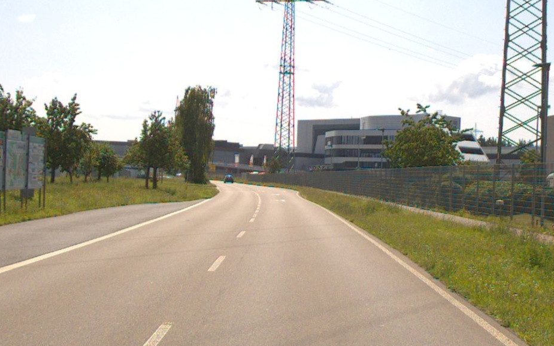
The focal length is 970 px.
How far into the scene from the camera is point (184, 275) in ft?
49.3

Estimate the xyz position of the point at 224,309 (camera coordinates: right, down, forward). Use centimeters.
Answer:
(-60, 150, 1114)

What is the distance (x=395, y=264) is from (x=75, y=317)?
8.03 meters

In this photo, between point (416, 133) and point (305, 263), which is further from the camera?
point (416, 133)

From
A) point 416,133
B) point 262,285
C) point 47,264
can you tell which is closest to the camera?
point 262,285

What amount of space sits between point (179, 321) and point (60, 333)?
4.52 feet

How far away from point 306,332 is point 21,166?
84.8ft

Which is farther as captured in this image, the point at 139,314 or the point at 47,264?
the point at 47,264

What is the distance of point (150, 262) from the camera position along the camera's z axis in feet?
56.4

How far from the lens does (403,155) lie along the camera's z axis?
63.4 metres

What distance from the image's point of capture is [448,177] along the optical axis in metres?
44.8

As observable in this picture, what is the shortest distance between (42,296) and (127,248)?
310 inches

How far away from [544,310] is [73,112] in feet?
209

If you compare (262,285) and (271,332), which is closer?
(271,332)

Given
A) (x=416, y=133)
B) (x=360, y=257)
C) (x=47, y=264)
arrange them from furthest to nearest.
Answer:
(x=416, y=133) → (x=360, y=257) → (x=47, y=264)

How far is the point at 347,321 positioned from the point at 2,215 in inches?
858

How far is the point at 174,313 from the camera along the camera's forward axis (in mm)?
10821

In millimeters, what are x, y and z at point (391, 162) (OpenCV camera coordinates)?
(7953, -678, 66646)

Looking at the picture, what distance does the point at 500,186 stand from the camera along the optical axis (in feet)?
117

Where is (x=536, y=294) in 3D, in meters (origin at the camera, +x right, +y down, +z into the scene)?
(3.30, 1.47, 12.14)

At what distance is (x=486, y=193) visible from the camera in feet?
123

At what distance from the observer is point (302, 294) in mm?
12601

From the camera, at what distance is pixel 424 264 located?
56.9ft
